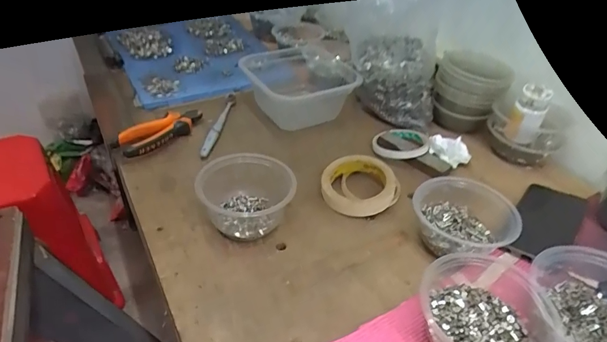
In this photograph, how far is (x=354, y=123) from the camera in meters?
0.736

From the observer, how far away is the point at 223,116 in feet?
2.312

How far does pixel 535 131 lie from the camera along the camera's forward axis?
605mm

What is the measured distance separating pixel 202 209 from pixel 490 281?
1.134 ft

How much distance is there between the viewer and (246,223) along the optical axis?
48.4cm

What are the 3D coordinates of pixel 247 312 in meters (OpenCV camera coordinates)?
(-0.057, 0.144, 0.410)

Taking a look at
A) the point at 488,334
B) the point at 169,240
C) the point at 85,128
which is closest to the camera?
the point at 488,334

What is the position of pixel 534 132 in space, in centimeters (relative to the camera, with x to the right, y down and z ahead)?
(34.6, -5.7, 60.6)

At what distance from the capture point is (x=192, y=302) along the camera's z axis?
0.419 m

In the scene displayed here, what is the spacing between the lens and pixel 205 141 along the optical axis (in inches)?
23.86

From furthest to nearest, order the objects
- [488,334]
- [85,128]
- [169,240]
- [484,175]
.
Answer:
[85,128] > [484,175] > [169,240] > [488,334]

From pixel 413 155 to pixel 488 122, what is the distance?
0.504ft

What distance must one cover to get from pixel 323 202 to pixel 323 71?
36.4 cm

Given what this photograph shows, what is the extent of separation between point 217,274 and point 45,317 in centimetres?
39.9

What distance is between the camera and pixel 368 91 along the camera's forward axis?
2.312 ft

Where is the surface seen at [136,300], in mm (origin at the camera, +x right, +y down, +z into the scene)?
(-497, 387, 1204)

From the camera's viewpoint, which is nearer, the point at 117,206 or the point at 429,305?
the point at 429,305

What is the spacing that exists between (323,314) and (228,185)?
9.25 inches

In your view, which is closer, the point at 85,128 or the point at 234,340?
the point at 234,340

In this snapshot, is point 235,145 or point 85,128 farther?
point 85,128

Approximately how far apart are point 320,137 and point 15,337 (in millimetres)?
517

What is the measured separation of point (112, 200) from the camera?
151.1cm

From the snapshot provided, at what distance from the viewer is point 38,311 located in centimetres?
64.0
